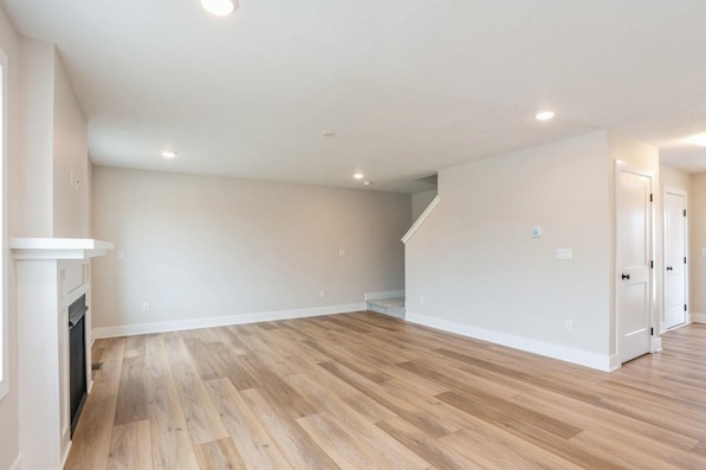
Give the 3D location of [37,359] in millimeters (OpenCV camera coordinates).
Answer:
(-1777, 700, 2080)

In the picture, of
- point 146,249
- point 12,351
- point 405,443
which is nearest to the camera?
point 12,351

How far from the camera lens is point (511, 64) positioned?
7.74 ft

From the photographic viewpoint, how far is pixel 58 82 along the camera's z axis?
2355 mm

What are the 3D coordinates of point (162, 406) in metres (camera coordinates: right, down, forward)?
(-1.58, 1.43, 3.05)

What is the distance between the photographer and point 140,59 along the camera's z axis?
238 cm

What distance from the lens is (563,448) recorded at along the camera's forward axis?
2.29m

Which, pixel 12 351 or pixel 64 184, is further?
pixel 64 184

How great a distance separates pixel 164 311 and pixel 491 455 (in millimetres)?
5202

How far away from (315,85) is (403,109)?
87 centimetres

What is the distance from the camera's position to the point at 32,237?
6.80 ft

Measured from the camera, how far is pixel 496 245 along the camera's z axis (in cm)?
478

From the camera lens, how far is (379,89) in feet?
9.08

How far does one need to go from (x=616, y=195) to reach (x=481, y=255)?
5.65ft

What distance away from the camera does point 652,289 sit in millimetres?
4256

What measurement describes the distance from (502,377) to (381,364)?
126cm

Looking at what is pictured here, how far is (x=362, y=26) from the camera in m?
1.97

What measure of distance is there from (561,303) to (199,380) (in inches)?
157

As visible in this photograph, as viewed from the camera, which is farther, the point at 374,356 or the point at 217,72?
the point at 374,356

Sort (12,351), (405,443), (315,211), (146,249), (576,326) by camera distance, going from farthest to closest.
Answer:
(315,211) → (146,249) → (576,326) → (405,443) → (12,351)

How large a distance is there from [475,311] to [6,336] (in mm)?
4755

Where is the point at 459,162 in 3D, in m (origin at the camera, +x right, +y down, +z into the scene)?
(1.55, -1.05, 5.17)

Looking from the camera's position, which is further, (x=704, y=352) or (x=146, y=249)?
(x=146, y=249)
